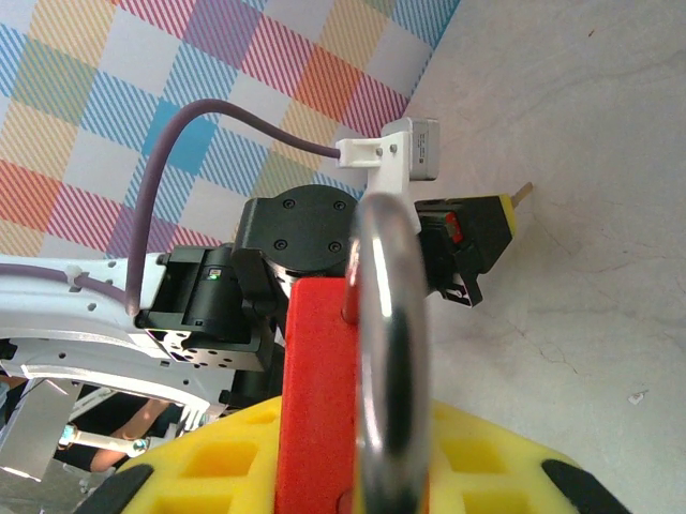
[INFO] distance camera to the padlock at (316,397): 5.9 cm
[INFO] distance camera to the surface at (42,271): 29.6 cm
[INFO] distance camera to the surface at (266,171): 69.1 cm
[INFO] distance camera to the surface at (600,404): 24.4 cm
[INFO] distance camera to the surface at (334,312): 6.4 cm
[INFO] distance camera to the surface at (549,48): 39.9 cm
